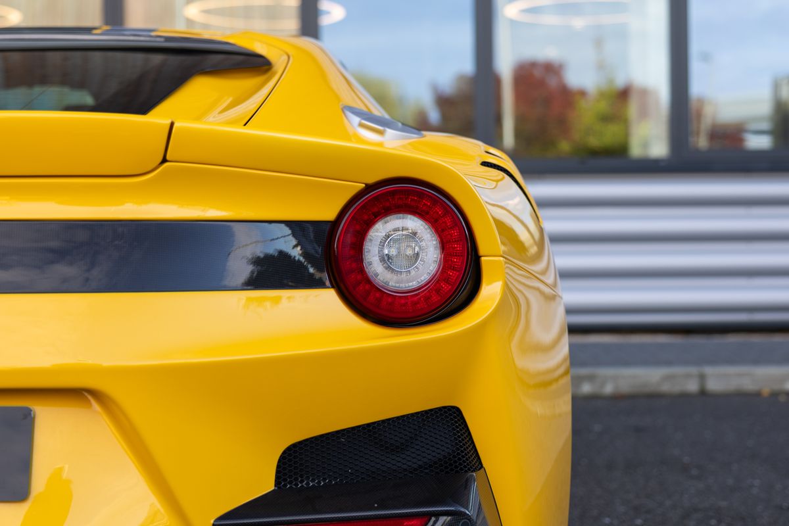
- How far off is the red tail light ring at pixel 402,254 from whoever took this picture in m? Answer in a sentence.
- From the lens, the red tail light ring at pixel 402,254 is about 1.48 metres away.
- Guess how far the black mesh grille at pixel 383,451 is from the lens. I need it in m. Answer in a sentence.
- The camera sees the black mesh grille at pixel 383,451 at a depth of 1.46 metres.
- How far does the spot at pixel 9,441 lie from the point of view of this shot in m? Answer in a sentence.
- The estimated depth of the spot at pixel 9,441 from the camera is 1.36 metres.
